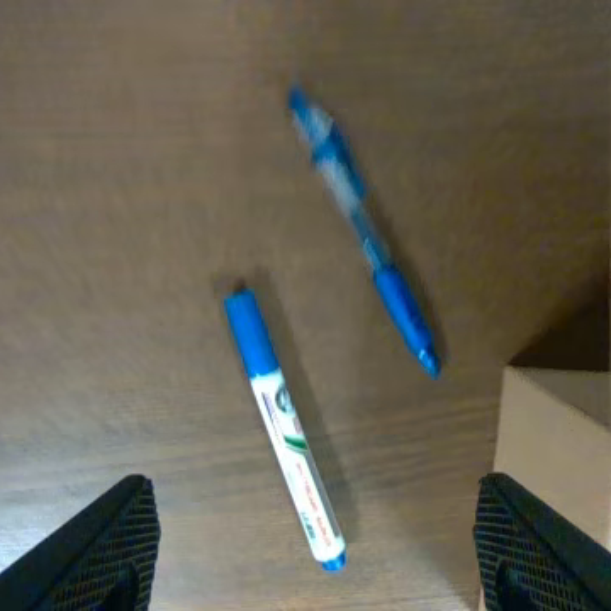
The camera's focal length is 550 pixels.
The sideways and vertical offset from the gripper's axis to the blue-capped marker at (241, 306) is 3.5 centimetres to the left and 3.5 centimetres down.
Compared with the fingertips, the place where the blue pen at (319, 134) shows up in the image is higher.
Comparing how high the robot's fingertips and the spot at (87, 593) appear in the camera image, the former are higher.
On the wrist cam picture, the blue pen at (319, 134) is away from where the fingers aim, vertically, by 3.4 centimetres up.
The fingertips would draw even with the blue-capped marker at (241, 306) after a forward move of 14.8 centimetres.
